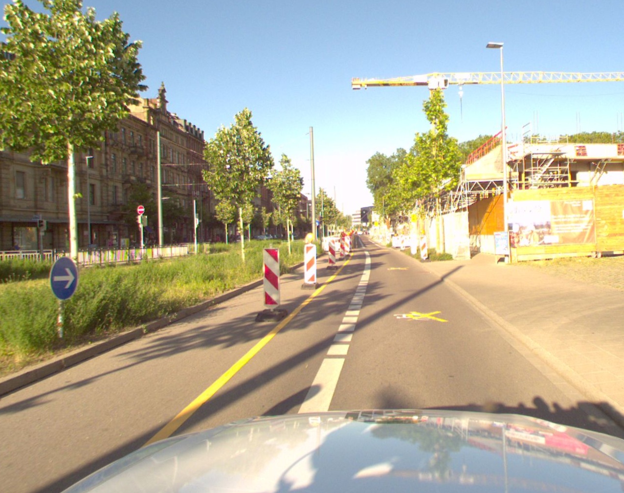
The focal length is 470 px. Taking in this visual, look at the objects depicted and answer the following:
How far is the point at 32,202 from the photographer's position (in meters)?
46.1

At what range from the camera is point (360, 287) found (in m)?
12.9

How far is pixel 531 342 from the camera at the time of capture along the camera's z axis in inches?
233

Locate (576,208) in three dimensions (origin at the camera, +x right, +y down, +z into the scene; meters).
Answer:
(10.17, -1.44, 16.86)

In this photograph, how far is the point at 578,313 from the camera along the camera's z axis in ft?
23.8

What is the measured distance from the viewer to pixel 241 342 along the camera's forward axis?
6.80 meters

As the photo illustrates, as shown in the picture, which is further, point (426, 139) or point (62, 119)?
point (426, 139)

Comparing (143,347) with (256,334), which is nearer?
(143,347)

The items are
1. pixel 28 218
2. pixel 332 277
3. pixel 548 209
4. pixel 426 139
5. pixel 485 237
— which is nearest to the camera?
pixel 332 277

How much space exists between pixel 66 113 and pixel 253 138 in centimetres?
974

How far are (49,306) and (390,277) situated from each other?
416 inches

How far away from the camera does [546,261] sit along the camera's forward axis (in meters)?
16.0

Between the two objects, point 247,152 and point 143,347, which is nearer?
point 143,347

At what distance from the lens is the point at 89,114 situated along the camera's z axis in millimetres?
8863

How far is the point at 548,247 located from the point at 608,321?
11.8 metres

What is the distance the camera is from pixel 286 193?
27881 mm

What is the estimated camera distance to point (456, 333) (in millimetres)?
6776

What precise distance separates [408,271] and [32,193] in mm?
40510

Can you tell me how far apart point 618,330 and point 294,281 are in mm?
10128

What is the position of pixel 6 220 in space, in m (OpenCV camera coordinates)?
(-22.96, -2.05, 40.08)

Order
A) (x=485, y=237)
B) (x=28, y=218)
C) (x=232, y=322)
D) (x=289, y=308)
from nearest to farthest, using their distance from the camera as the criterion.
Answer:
(x=232, y=322) < (x=289, y=308) < (x=485, y=237) < (x=28, y=218)

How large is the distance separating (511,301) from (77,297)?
24.5ft

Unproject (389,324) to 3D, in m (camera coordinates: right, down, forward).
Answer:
(1.30, 1.25, 7.65)
